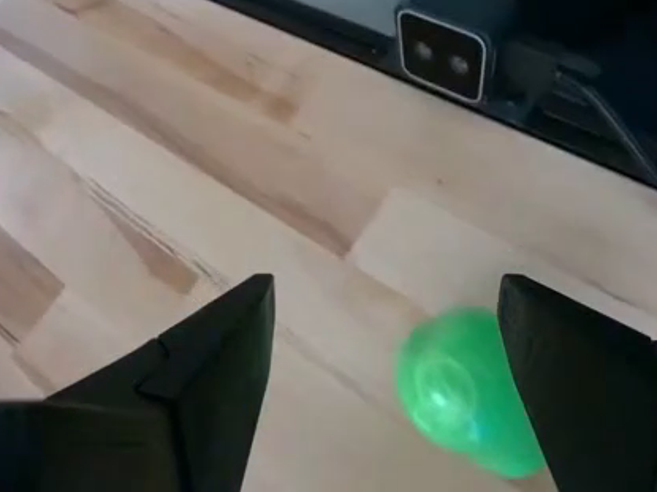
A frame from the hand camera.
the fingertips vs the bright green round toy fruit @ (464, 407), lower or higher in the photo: higher
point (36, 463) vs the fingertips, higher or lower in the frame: lower
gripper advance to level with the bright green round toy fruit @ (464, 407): 0.031 meters
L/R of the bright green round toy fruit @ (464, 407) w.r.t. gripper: right
